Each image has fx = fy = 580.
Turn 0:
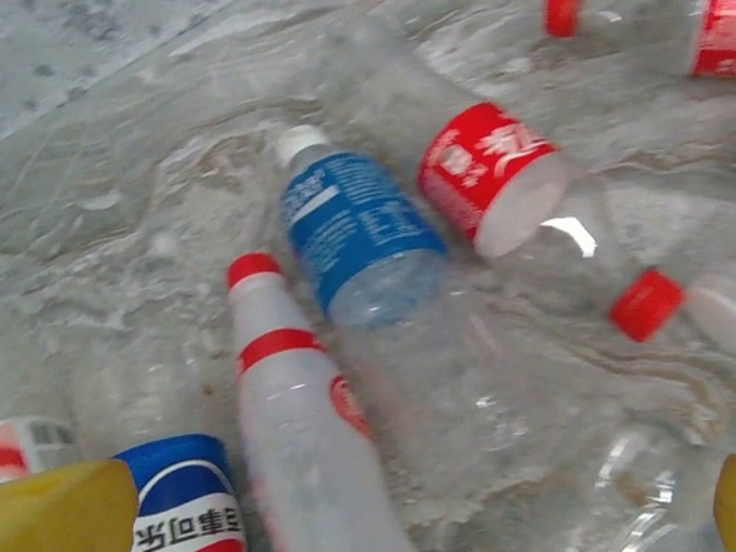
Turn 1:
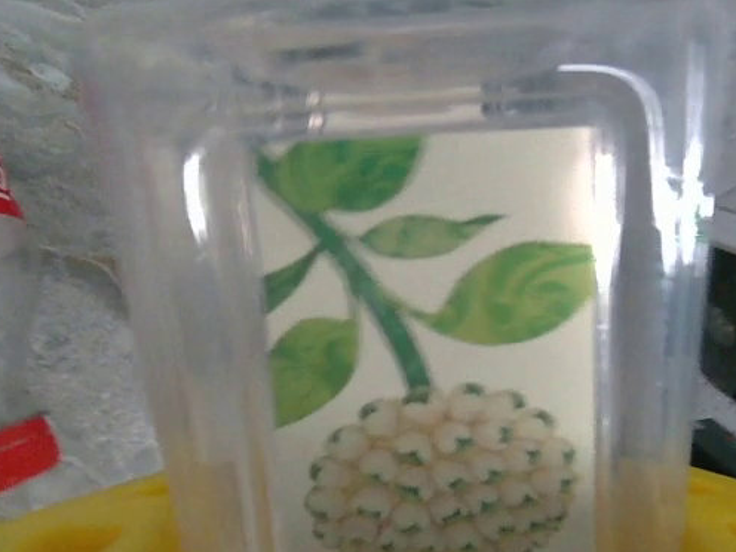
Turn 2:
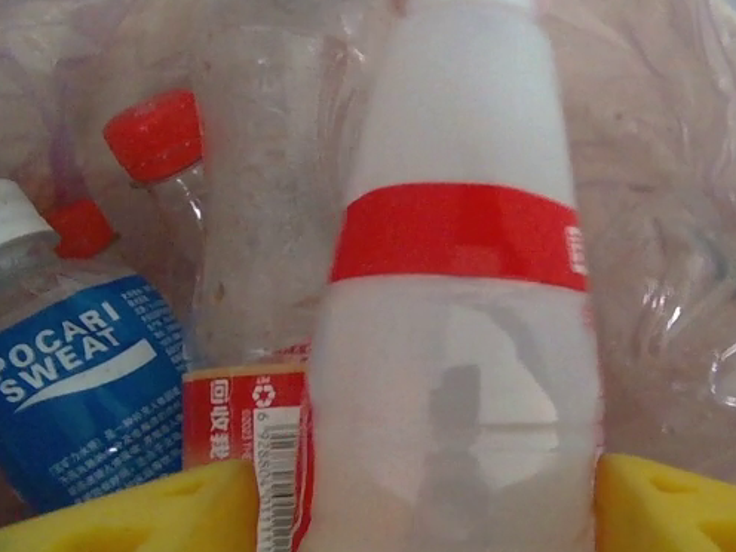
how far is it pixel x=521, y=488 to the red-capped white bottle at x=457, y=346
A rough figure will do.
21 millimetres
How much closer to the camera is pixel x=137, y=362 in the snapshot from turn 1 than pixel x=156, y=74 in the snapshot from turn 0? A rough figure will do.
183 millimetres
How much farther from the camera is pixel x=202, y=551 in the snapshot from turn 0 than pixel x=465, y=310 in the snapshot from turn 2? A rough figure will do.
151 millimetres
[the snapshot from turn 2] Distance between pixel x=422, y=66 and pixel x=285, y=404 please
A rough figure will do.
73 millimetres
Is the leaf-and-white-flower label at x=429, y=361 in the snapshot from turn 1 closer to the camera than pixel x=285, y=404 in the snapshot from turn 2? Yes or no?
yes
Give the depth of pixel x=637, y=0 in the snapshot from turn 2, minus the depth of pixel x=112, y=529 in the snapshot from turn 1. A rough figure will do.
80 millimetres
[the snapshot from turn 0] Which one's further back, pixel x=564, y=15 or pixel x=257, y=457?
pixel x=564, y=15
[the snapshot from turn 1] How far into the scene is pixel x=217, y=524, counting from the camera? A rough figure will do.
64 millimetres
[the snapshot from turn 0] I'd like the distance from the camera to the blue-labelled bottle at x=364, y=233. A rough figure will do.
263 millimetres
